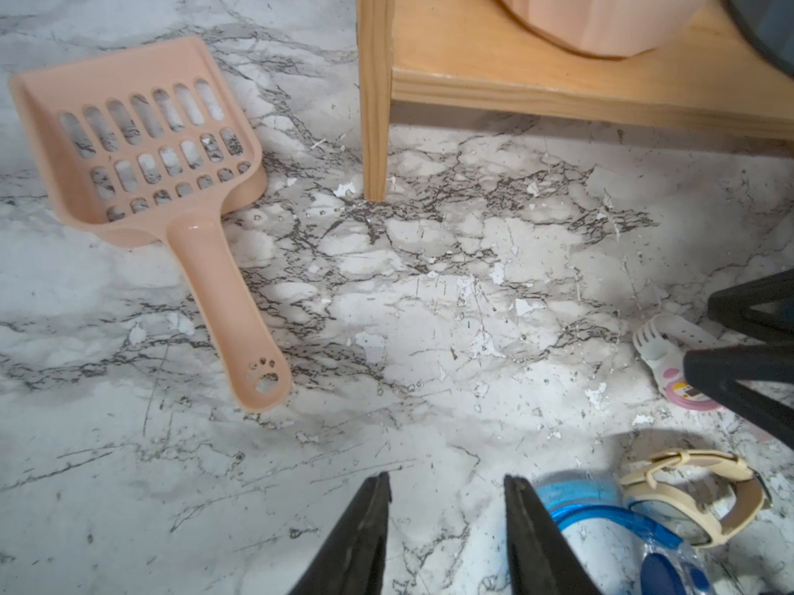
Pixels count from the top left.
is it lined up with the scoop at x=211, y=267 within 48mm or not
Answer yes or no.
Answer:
no
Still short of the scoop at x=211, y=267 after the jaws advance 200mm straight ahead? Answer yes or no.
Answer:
no
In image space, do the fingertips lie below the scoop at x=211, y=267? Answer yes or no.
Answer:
yes
